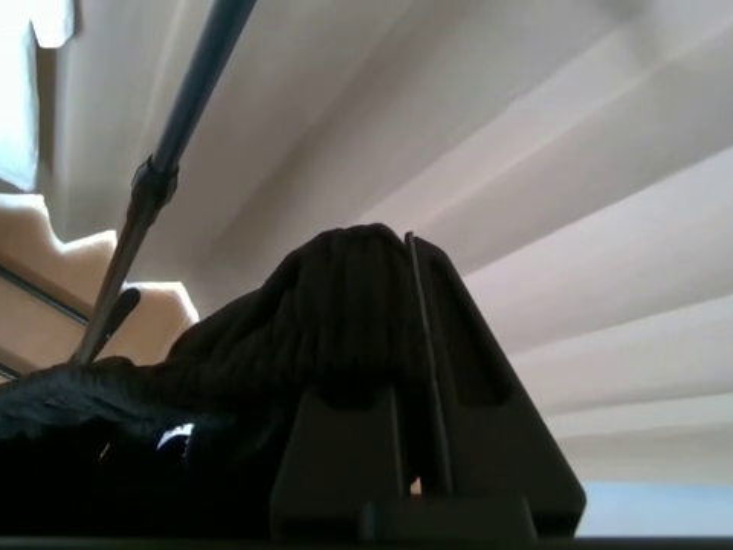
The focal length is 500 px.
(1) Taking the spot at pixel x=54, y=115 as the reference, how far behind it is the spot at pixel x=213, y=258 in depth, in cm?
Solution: Around 35.3 cm, I think.
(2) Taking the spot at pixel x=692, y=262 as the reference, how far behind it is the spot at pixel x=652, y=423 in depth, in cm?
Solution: Around 27.9 cm, I think.
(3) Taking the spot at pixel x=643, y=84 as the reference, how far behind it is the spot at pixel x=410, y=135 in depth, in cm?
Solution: Around 13.6 cm, I think.
